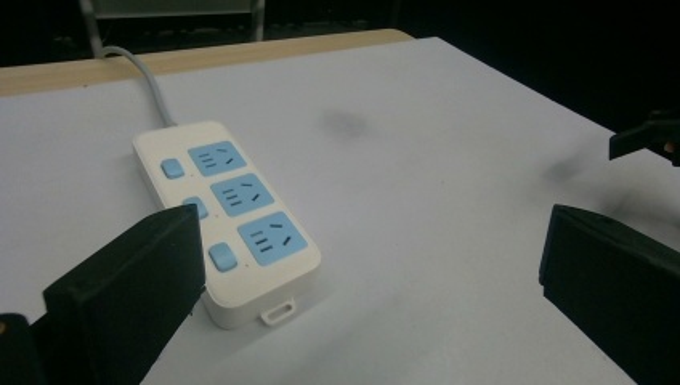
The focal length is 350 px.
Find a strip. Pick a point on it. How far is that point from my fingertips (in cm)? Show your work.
Where the fingertips would meet: at (369, 215), depth ≈ 11.4 cm
Strip: at (225, 217), depth ≈ 22.3 cm
Ahead = object depth - fingertip depth = 22.3 - 11.4 = 10.9 cm
Right of the fingertips ≈ -8.3 cm
Down from the fingertips ≈ 0.8 cm
Straight-line distance = √(ahead² + right² + down²) = √(10.9² + (-8.3)² + 0.8²) = 13.7 cm
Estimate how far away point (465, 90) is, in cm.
52.1
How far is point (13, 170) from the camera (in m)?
0.251
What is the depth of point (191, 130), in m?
0.278
